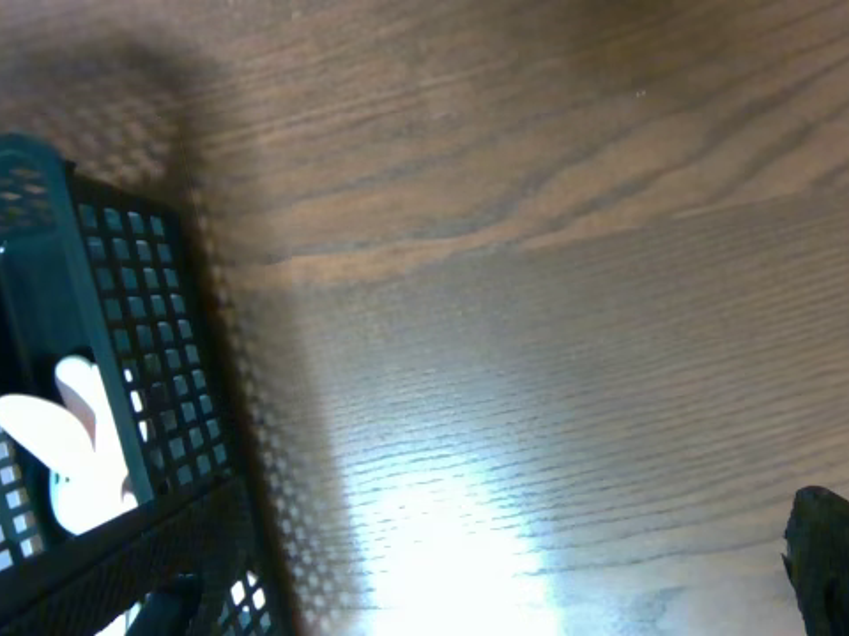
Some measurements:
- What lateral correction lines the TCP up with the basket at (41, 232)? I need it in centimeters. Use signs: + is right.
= -23.6
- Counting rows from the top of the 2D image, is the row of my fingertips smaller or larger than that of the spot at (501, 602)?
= smaller
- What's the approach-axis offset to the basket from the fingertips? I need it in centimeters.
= 20.1
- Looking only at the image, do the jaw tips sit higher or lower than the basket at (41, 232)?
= lower
